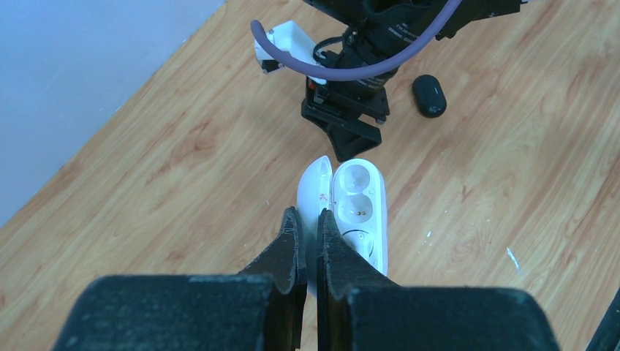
(1) Please determine how far apart the shut black oval case @ (429, 95) and the spot at pixel (360, 235) are.
Solution: approximately 14.6 in
(2) How far into the scene is the open white charging case @ (357, 205), counting from the camera?
Solution: approximately 5.3 in
(3) How much further from the lens than the spot at pixel (297, 252) is the shut black oval case @ (429, 95)?
Solution: approximately 13.7 in
(4) How far away from the viewer does the spot at pixel (360, 235) sit?
Solution: approximately 5.0 in
